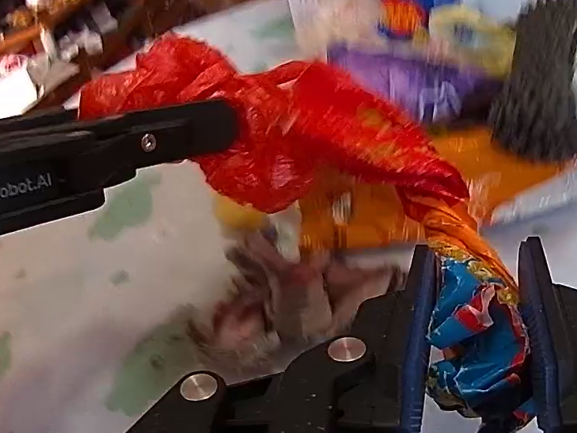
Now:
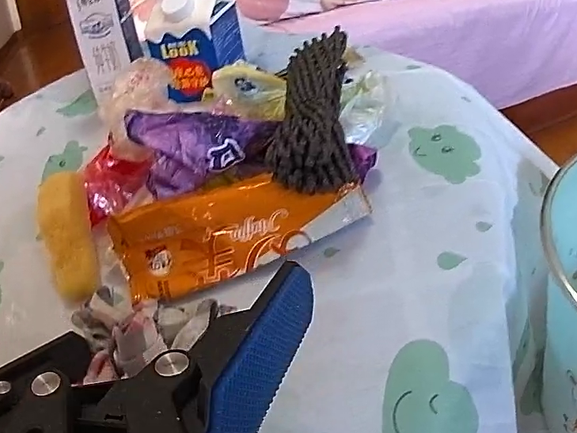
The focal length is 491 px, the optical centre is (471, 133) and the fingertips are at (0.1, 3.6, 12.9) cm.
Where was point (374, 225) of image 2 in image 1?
out of view
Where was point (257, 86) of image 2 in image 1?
[477, 36]
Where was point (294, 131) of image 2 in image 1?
[525, 89]
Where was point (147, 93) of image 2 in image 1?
[355, 25]
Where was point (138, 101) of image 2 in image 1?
[345, 32]
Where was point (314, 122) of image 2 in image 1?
[549, 83]
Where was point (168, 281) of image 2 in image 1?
[346, 230]
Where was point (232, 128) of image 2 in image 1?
[450, 76]
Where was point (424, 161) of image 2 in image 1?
out of view
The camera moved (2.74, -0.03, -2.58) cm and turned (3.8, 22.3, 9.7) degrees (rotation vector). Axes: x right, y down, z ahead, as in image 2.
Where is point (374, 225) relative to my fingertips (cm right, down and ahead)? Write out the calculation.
In image 1: out of view, so can't triangulate
Estimated depth ≈ 26.0 cm
Right of the camera ≈ -5.3 cm
Down from the camera ≈ 5.0 cm
From the fingertips = (right, down, depth) - fingertips = (-5.3, 5.0, 26.0) - (0.1, 3.6, 12.9) = (-5.4, 1.4, 13.1) cm
Between the fingers? no
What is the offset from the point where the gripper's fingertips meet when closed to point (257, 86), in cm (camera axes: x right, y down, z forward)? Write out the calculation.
In image 1: (477, 36)
Lens distortion: too large to triangulate
Estimated depth ≈ 33.4 cm
Right of the camera ≈ -15.7 cm
Down from the camera ≈ -3.5 cm
From the fingertips = (right, down, depth) - fingertips = (-15.7, -3.5, 33.4) - (0.1, 3.6, 12.9) = (-15.8, -7.1, 20.5) cm
Between the fingers? no
